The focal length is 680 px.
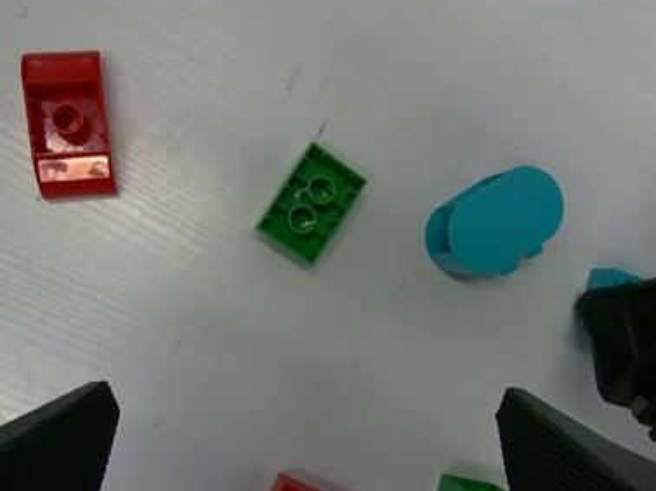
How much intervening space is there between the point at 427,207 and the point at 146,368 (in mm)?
157

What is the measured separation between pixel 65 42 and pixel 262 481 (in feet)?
0.722

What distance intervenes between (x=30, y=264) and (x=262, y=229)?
104 millimetres

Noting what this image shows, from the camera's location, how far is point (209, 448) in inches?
12.36

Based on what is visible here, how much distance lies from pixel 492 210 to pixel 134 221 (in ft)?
0.537

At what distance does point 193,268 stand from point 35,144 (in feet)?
0.276

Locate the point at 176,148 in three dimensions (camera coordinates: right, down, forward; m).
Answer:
(-0.070, -0.044, 0.318)

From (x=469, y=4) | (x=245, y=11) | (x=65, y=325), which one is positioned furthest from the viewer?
(x=469, y=4)

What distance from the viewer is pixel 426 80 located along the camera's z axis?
34.5 centimetres

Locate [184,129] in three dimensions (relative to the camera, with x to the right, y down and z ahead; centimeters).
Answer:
(-6.6, -5.3, 31.9)

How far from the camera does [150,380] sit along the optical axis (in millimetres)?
310

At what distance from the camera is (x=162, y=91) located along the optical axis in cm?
31.7

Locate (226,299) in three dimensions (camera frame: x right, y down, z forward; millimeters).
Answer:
(-48, 26, 319)

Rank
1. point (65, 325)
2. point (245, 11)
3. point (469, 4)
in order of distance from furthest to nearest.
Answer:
1. point (469, 4)
2. point (245, 11)
3. point (65, 325)

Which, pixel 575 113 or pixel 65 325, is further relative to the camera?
pixel 575 113

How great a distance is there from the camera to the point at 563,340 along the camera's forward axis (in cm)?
35.7

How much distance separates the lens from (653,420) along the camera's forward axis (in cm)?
27.5

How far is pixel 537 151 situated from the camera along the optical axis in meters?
0.357

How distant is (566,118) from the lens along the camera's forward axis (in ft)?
1.186

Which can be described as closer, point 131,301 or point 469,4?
point 131,301

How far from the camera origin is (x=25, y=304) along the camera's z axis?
30.0 centimetres

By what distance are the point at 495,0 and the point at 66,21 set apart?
0.677 feet

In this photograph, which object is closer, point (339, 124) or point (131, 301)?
point (131, 301)
